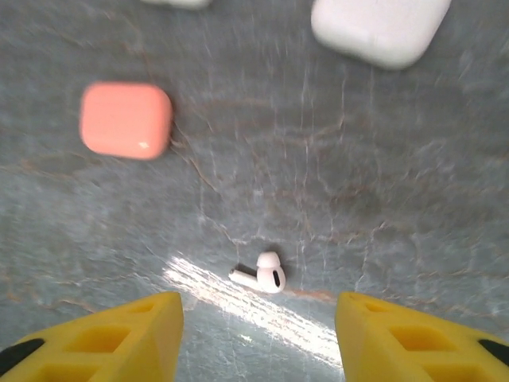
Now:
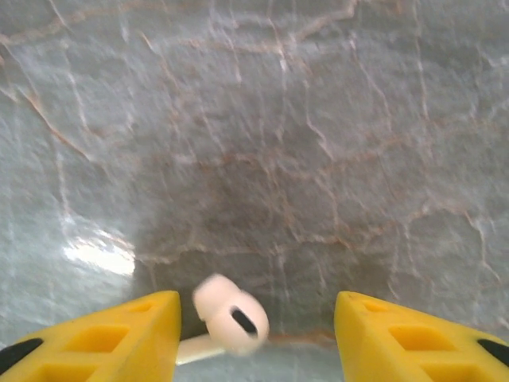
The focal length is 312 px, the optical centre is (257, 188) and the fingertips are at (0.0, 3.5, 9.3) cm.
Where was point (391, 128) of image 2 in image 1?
[361, 182]
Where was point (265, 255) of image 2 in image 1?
[294, 244]
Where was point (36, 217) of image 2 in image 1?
[188, 216]
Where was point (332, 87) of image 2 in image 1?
[330, 160]
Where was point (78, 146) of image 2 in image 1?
[210, 183]
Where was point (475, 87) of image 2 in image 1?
[407, 162]
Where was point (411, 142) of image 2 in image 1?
[372, 190]
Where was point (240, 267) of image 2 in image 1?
[281, 249]
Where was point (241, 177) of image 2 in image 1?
[284, 202]
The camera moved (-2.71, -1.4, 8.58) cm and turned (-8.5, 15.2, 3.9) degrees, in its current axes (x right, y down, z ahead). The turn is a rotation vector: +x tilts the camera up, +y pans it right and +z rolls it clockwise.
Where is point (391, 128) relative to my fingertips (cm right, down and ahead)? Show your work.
Same point in image 1: (361, 182)
Lens distortion: small
With the camera's turn undone = (361, 182) rotated by (8.5, -15.2, -3.9) degrees = (273, 132)
Disparity in x = 273 - 391 = -118 px
Pixels from centre = 273 - 257 = 16 px
Depth = (focal length * move right - pixels from centre * move ahead) / disparity = (312 * (-2.71) - 16 * 8.58) / (-118) = (-845.52 - 137.28) / (-118) = -982.8 / (-118) = 8.3 cm
Right of the camera = (x - centre x) * depth / focal length = (391 - 257) * 8.3 / 312 = 3.6 cm
Down from the camera = (y - centre y) * depth / focal length = (128 - 188) * 8.3 / 312 = -1.6 cm
Offset = (right, down, depth) - fingertips = (3.6, -1.6, 8.3) - (0.0, 3.5, 9.3) = (3.6, -5.1, -1.0) cm
Between the fingers? no
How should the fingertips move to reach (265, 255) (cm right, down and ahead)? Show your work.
Same point in image 1: (294, 244)
Lens distortion: small
With the camera's turn undone = (294, 244) rotated by (8.5, -15.2, -3.9) degrees = (213, 197)
Disparity in y = 197 - 255 = -58 px
Pixels from centre = 197 - 188 = 9 px
Depth = (focal length * move down - pixels from centre * move ahead) / disparity = (312 * (-1.4) - 9 * 8.58) / (-58) = (-436.8 - 77.22) / (-58) = -514.02 / (-58) = 8.9 cm
Right of the camera = (x - centre x) * depth / focal length = (265 - 257) * 8.9 / 312 = 0.2 cm
Down from the camera = (y - centre y) * depth / focal length = (255 - 188) * 8.9 / 312 = 1.9 cm
Offset = (right, down, depth) - fingertips = (0.2, 1.9, 8.9) - (0.0, 3.5, 9.3) = (0.2, -1.6, -0.4) cm
Between the fingers? maybe
